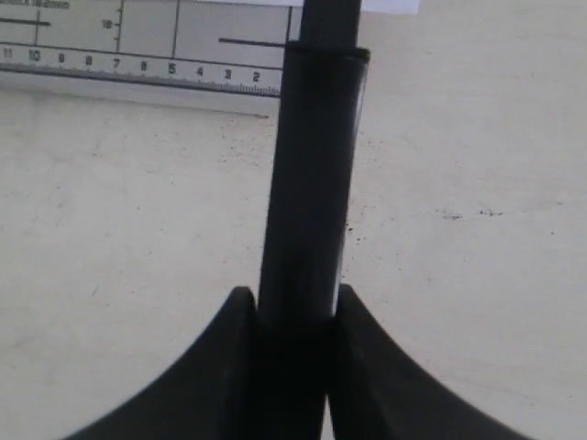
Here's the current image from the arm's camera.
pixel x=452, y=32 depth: 193mm
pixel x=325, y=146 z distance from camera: 88mm
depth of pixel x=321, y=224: 90mm
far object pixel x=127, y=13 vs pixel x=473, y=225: pixel x=473, y=225
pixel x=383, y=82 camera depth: 195mm
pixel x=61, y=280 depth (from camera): 207mm
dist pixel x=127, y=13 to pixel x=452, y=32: 130mm
